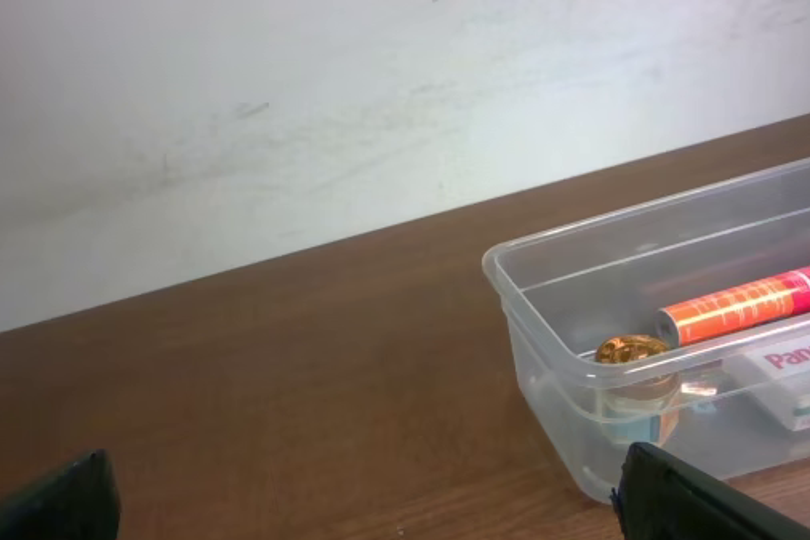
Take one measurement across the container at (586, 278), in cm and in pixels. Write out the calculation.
Physical span ≈ 16.0 cm
Edge pixels: (681, 195), (755, 470)
Apparent span = sqrt((755 - 681)^2 + (470 - 195)^2) = 285 px
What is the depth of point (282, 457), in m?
0.34
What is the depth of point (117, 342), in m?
0.54
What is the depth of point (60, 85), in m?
0.52
